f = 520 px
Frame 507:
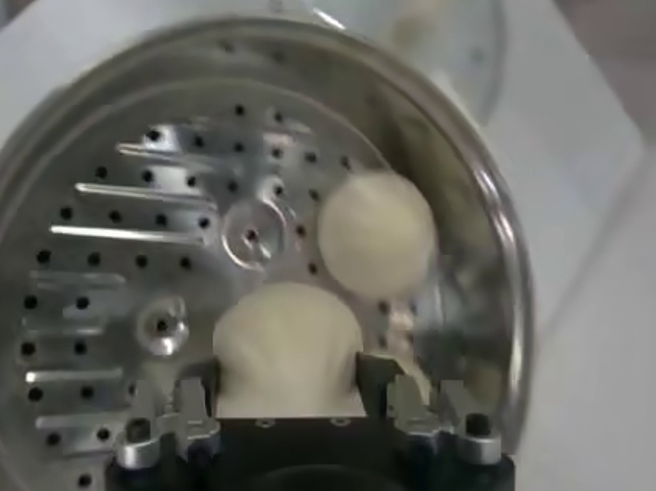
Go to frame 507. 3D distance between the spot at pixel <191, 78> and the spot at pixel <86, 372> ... 16.8 centimeters.
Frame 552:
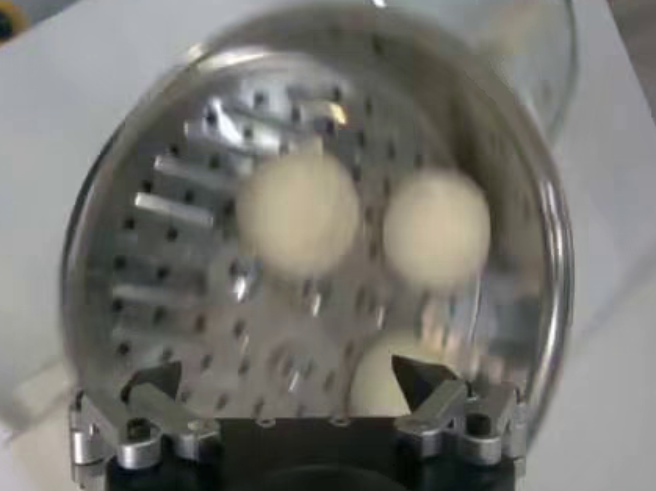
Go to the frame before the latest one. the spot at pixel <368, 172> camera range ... 34.2 centimeters.
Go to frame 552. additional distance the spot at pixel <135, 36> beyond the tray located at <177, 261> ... 12.3 centimeters.
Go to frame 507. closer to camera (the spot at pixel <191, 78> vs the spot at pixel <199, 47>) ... The spot at pixel <199, 47>.
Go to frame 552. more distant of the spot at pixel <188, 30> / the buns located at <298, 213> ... The spot at pixel <188, 30>.
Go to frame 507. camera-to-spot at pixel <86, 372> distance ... 25.2 centimeters.
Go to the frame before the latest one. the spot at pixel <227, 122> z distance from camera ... 29.9 centimeters.
